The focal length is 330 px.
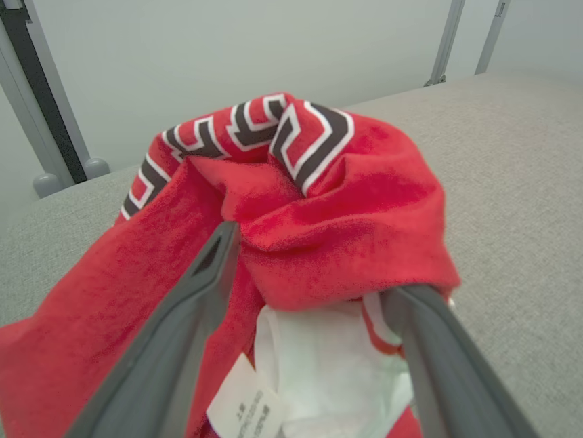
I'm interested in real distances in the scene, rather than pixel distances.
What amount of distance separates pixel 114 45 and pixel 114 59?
0.87 inches

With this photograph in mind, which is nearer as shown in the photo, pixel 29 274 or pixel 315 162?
pixel 315 162

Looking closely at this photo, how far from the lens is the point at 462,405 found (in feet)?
0.18

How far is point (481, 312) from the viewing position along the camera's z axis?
0.23 metres

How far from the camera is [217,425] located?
0.380 feet

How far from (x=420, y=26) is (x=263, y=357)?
1.09 m

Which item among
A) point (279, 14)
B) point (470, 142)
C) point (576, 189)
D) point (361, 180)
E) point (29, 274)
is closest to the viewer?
point (361, 180)

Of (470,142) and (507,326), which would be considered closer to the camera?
(507,326)

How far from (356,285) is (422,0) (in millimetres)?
1065

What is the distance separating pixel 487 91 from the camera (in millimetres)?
572

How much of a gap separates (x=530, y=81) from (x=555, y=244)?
534 millimetres

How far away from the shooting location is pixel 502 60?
970mm

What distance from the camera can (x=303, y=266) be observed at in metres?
0.10

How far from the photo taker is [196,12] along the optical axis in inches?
22.60

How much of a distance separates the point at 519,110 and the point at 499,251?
1.150 feet

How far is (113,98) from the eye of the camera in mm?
578

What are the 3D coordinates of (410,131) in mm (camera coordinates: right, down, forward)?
(157, -116, 428)

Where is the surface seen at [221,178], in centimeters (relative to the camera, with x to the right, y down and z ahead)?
(-2.5, -1.4, 11.9)

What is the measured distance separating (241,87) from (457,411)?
29.12 inches

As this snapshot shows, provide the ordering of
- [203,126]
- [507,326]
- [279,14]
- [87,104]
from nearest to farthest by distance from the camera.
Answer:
[203,126] < [507,326] < [87,104] < [279,14]

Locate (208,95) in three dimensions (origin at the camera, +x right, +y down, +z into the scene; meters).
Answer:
(-0.169, -0.252, 0.677)

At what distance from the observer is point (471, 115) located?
0.47 metres

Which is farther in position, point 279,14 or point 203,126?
point 279,14
